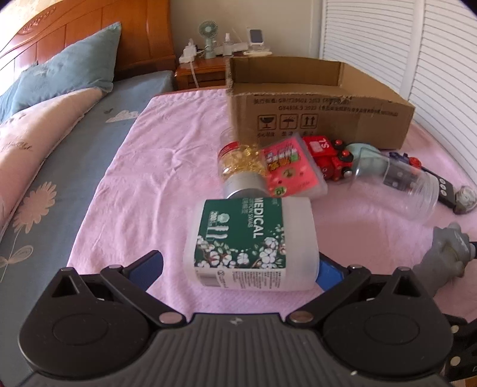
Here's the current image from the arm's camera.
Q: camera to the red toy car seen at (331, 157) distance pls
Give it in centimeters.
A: 21.5 cm
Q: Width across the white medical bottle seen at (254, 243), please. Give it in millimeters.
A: 82 mm
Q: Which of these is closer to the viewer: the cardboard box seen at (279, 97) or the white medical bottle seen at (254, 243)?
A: the white medical bottle
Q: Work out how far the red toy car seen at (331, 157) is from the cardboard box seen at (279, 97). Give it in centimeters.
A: 8.3 cm
